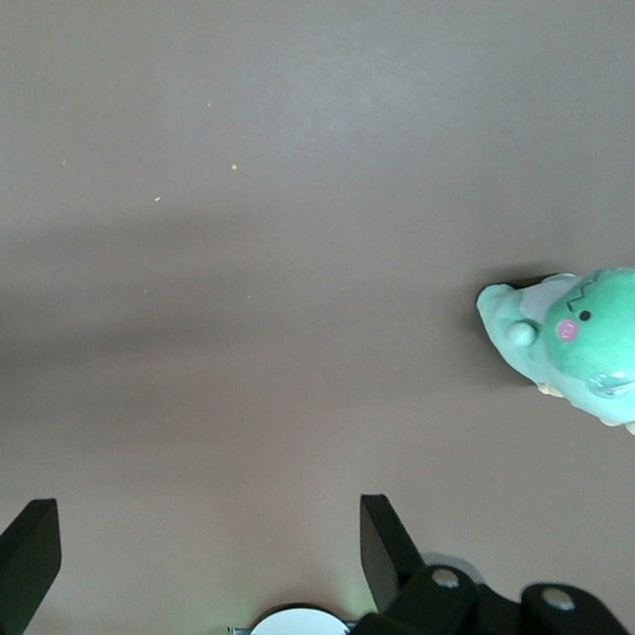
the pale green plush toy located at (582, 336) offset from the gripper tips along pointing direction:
23 cm.
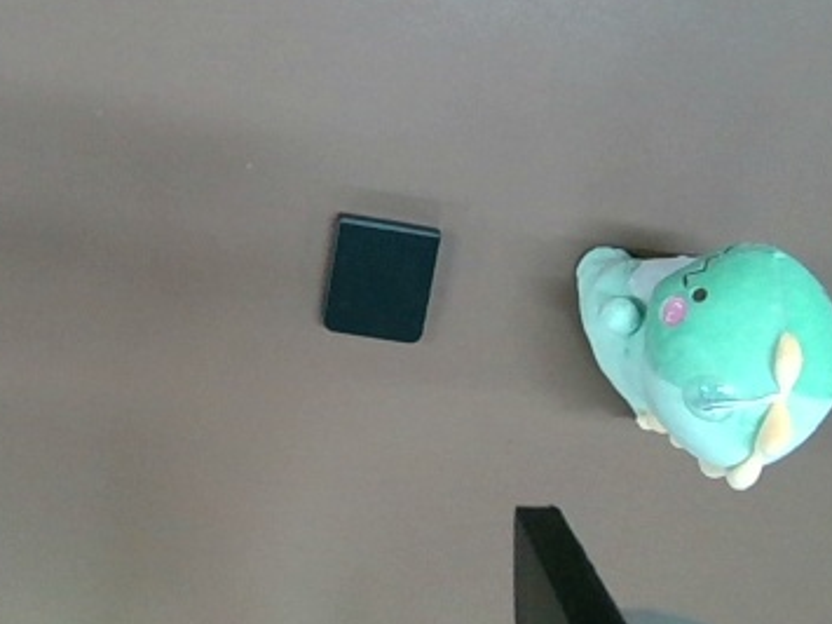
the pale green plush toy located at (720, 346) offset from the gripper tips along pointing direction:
30 cm.
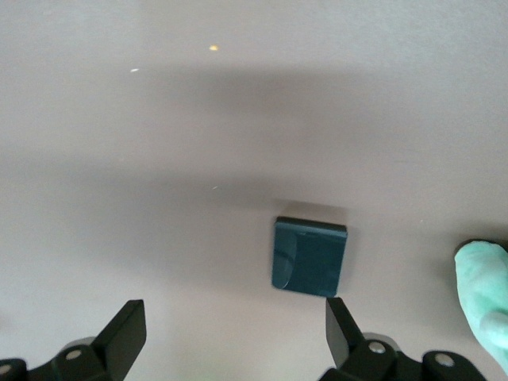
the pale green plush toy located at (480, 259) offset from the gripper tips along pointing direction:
9 cm.
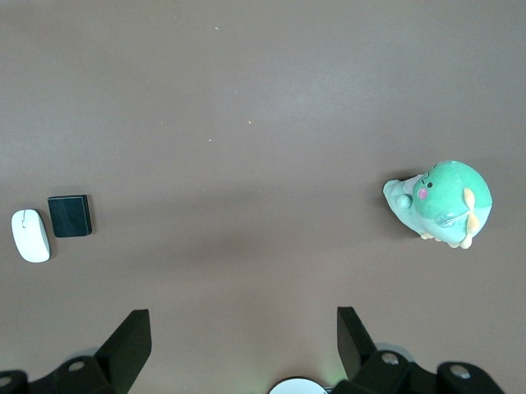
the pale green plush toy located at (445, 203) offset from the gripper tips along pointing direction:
29 cm.
